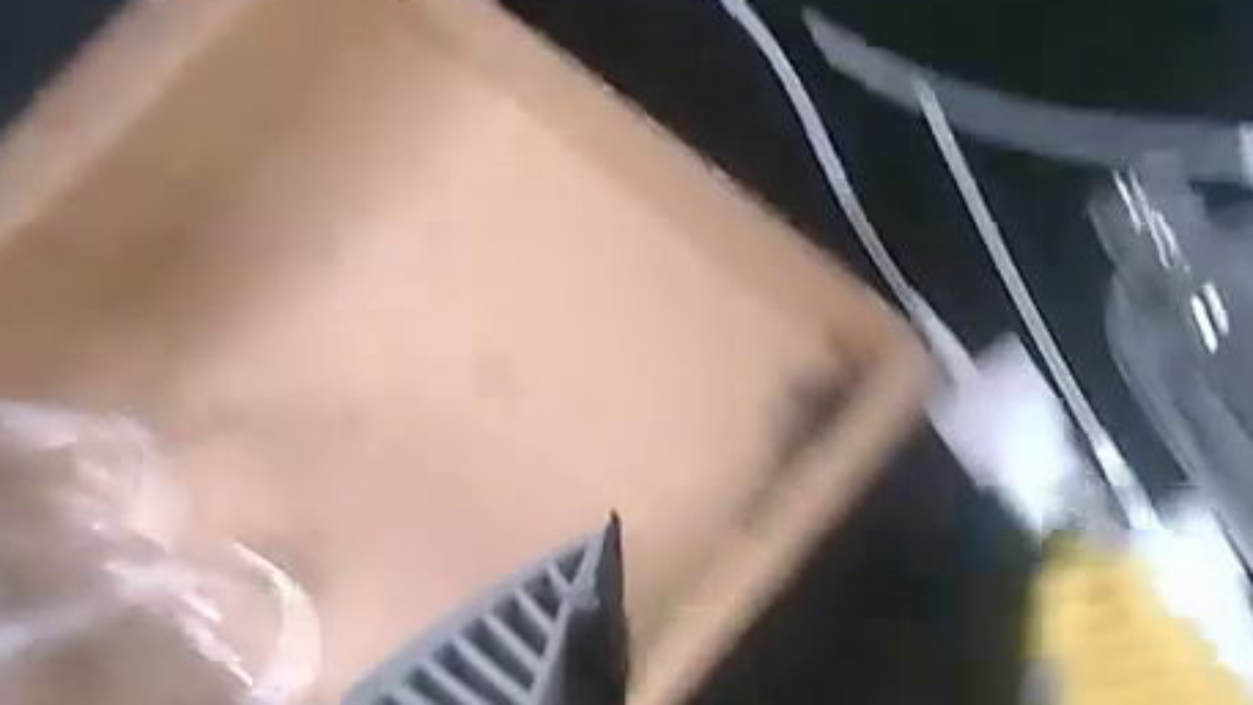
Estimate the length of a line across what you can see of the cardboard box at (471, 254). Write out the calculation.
Real size ~ 12.8 cm
Opposite edges: (255, 543), (601, 82)
Size in the image = sqrt((601 - 255)**2 + (543 - 82)**2) = 576 px
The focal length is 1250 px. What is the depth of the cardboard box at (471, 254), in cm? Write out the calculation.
Distance = focal length * real size / size in the image = 1250 * 12.8 / 576 = 27.8 cm
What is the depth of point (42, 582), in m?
0.272
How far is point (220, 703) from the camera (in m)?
0.268
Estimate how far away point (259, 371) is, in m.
0.282
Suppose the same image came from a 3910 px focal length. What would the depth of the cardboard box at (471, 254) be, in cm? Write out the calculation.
Distance = focal length * real size / size in the image = 3910 * 12.8 / 576 = 86.9 cm
